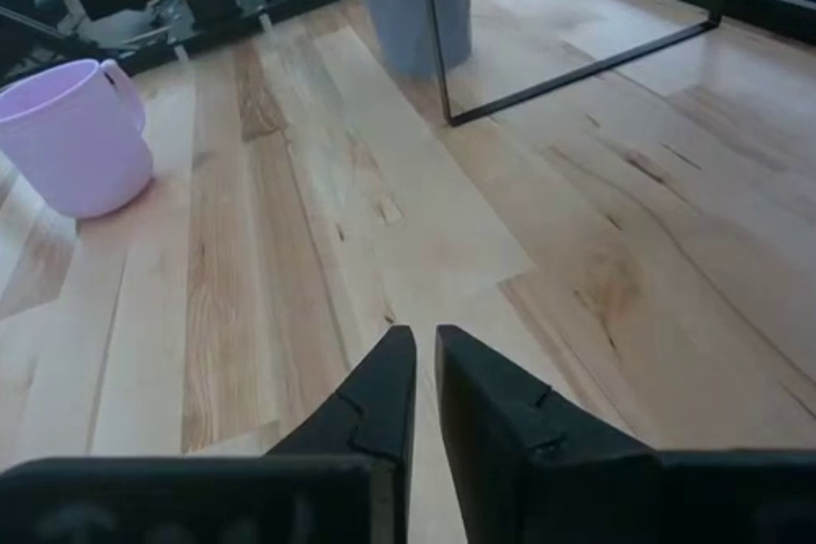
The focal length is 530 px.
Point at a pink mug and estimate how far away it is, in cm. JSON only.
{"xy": [64, 121], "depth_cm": 34.2}
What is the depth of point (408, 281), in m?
0.261
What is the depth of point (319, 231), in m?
0.312
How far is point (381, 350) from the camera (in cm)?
8.9
